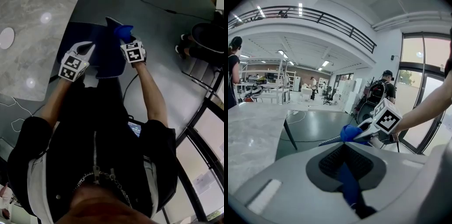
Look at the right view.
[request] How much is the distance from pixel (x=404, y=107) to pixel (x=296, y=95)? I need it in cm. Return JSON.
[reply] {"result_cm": 632.9}
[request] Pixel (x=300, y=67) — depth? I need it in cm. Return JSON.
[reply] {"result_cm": 488.9}
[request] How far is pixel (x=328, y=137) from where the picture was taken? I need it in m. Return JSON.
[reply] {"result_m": 1.379}
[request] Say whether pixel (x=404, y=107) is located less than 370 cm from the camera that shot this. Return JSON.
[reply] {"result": true}
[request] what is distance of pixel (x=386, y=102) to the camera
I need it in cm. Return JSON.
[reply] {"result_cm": 17.4}
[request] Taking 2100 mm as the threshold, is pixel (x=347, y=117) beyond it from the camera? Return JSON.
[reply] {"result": true}
